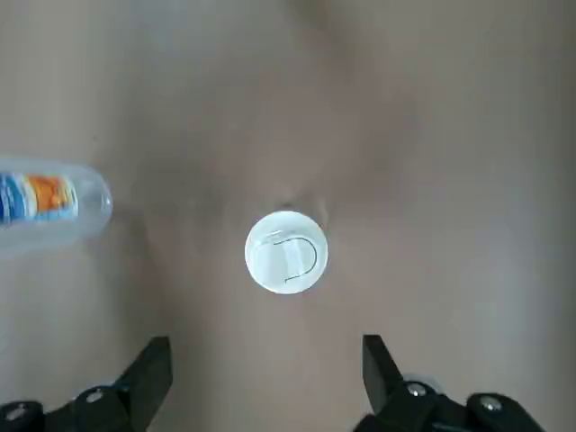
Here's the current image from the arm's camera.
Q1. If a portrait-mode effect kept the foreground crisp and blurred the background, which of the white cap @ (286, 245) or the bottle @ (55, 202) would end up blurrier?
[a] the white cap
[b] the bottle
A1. [b] the bottle

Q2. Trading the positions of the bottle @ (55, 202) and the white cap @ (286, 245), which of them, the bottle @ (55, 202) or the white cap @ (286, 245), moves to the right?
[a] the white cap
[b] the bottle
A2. [b] the bottle

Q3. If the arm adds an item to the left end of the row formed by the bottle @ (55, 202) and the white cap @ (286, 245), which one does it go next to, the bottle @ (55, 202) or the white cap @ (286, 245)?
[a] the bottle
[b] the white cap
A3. [a] the bottle

